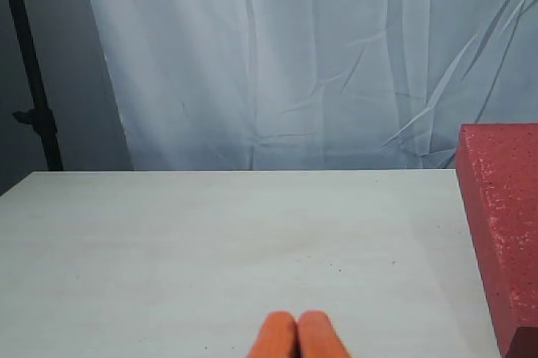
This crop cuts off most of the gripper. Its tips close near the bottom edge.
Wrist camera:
Fingertips to the brick at 537,181: how far, in cm? Format: JSON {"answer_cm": 39}
